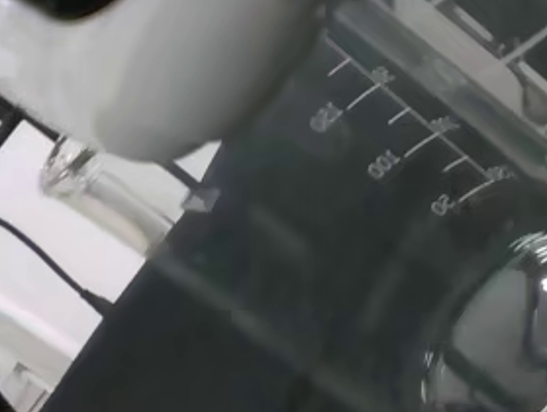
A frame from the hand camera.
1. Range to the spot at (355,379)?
23.8 centimetres
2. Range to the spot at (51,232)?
196.8 centimetres
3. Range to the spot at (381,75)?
24.6 centimetres
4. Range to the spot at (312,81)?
25.3 centimetres
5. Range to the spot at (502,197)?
25.6 centimetres
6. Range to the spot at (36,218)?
196.0 centimetres
